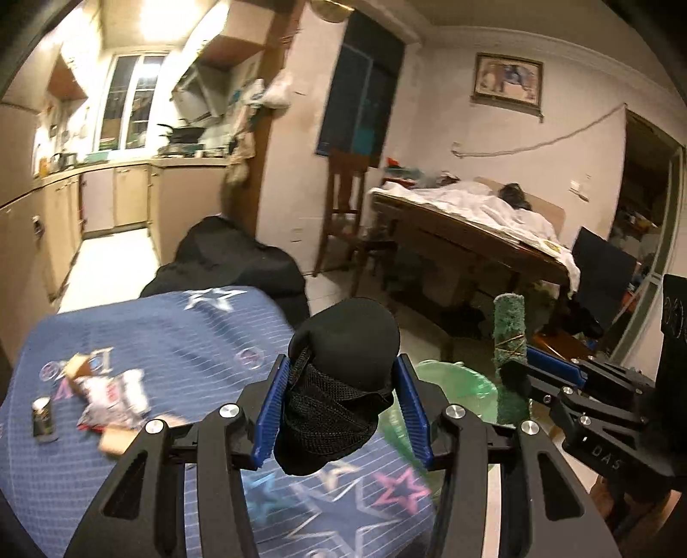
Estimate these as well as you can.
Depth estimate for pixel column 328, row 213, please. 6.0 ft
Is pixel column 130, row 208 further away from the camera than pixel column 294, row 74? Yes
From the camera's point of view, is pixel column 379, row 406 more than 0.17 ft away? Yes
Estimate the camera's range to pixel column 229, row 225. 4.8 ft
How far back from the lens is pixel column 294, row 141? 4.6 ft
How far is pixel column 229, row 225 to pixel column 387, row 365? 5.2 ft
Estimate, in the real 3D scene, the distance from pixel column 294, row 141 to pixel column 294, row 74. 1.5 ft
